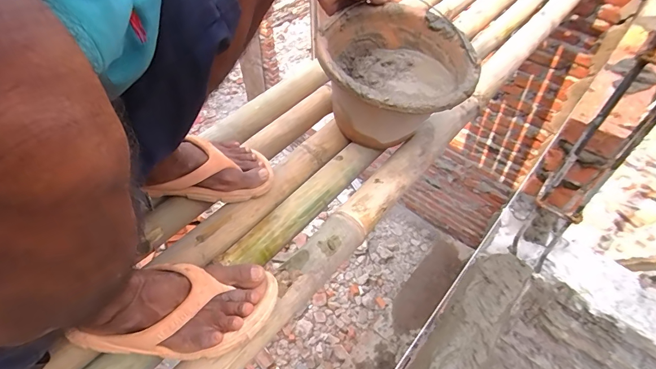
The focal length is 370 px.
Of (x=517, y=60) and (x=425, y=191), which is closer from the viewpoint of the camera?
(x=517, y=60)

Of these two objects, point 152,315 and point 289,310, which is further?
point 289,310

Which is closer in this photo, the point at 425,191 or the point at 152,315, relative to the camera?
the point at 152,315

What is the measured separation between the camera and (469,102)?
769 mm

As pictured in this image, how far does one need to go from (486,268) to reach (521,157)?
5.713ft

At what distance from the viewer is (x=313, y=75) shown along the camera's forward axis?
79.1 cm

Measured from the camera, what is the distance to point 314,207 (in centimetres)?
60.8

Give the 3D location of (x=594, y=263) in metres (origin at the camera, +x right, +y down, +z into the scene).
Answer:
(0.425, 0.128, 0.621)

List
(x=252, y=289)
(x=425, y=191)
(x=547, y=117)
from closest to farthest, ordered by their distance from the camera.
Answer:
(x=252, y=289) < (x=547, y=117) < (x=425, y=191)

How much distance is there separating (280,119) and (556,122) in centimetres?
171.4

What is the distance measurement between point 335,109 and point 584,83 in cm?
155.4

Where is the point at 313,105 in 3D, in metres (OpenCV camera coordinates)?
(-0.032, -0.158, 0.736)

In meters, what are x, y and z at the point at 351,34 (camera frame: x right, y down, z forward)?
(0.041, -0.270, 0.670)

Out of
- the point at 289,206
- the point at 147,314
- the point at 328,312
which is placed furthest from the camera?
the point at 328,312

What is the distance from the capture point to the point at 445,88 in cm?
62.8

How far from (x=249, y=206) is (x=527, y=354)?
2.087 feet

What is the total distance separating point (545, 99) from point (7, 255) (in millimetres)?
2152

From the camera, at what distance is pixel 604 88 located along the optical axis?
1.980 feet

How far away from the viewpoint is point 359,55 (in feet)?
2.355

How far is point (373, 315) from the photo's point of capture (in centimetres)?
246.8

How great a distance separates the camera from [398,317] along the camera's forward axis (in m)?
2.429

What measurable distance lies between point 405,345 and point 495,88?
6.241ft

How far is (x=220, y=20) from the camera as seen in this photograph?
30.4 centimetres
